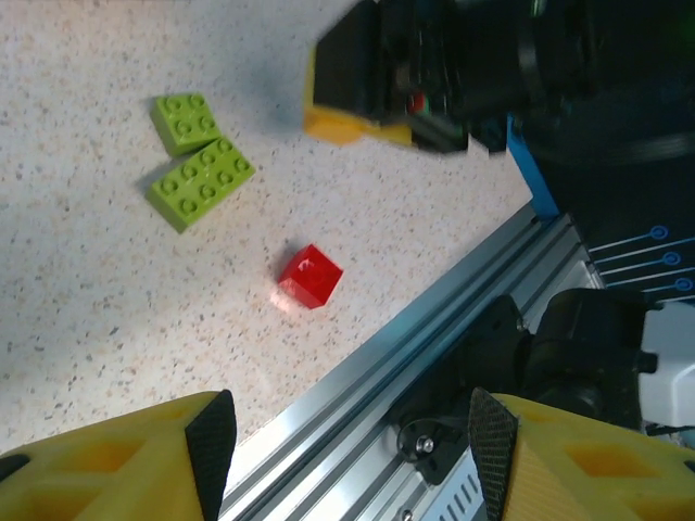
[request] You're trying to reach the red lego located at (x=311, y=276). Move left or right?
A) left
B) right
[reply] A
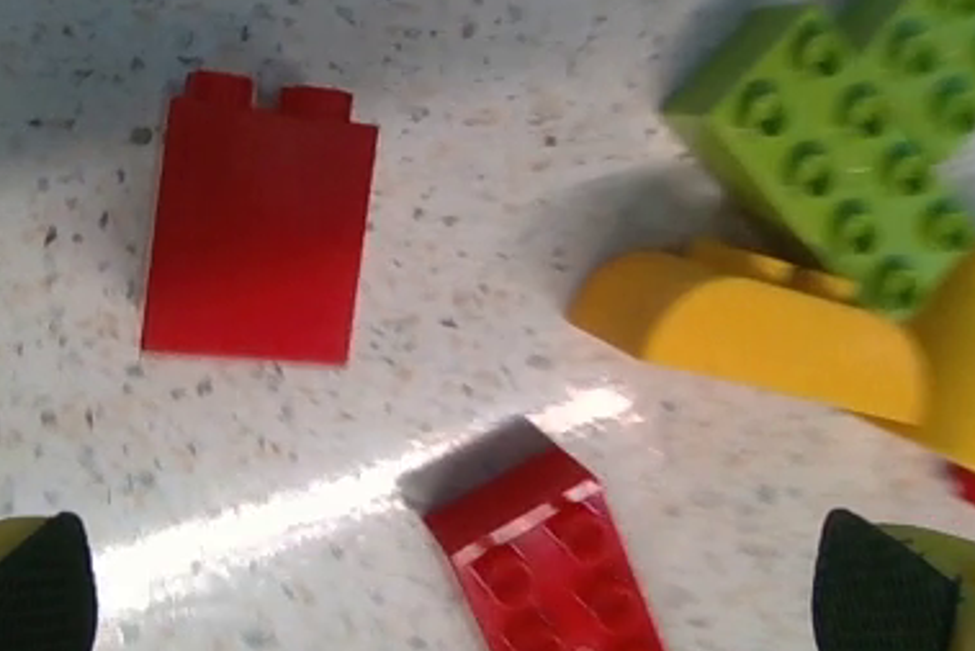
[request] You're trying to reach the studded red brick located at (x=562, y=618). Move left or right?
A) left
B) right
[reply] B
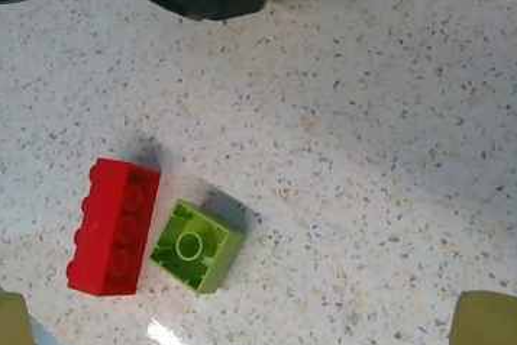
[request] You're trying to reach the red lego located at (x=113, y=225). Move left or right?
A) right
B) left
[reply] B
